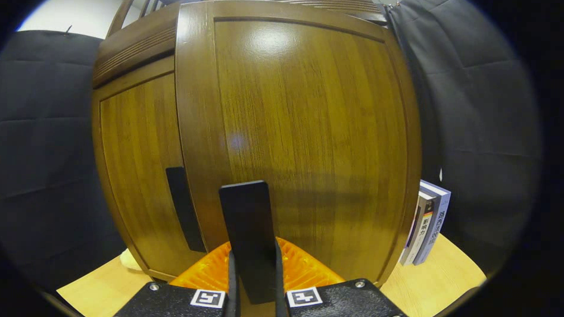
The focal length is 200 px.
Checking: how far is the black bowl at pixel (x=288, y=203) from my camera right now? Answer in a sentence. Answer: I can't answer that: there isn't a black bowl in the photo.
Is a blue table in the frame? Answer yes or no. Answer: no
